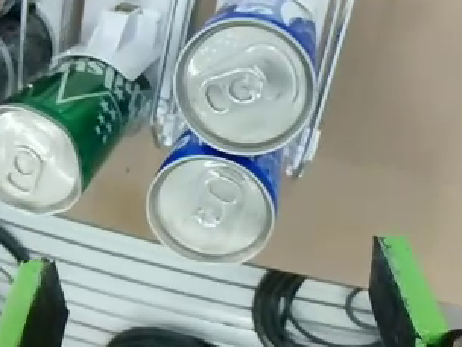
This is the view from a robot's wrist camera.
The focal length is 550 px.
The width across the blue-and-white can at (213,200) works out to 0.050 m.
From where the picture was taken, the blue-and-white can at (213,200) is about 0.213 m away.
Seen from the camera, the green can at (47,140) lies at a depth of 0.211 m.
